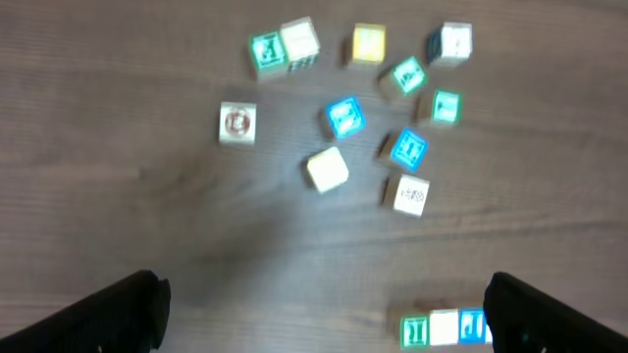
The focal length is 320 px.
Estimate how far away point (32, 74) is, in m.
0.279
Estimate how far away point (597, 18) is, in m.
0.383
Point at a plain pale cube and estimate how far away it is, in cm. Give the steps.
Pixel: (328, 170)
Endpoints: (319, 153), (336, 186)
Span in pixels = √((336 - 319)² + (186 - 153)²) = 37 px
Actual span ≈ 3.4 cm
Distance = focal length · actual span / span in pixels = 320 · 3.4 / 37 = 29.4 cm
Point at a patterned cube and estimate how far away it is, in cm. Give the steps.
Pixel: (449, 42)
Endpoints: (427, 44), (471, 44)
Span in pixels = 471 - 427 = 44 px
Actual span ≈ 4.3 cm
Distance = focal length · actual span / span in pixels = 320 · 4.3 / 44 = 31.3 cm
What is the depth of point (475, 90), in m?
0.353
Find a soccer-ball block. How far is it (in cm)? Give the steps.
Pixel: (402, 82)
Endpoints: (383, 94), (423, 68)
Span in pixels = √((423 - 383)² + (94 - 68)²) = 48 px
Actual span ≈ 4.5 cm
Distance = focal length · actual span / span in pixels = 320 · 4.5 / 48 = 30.0 cm
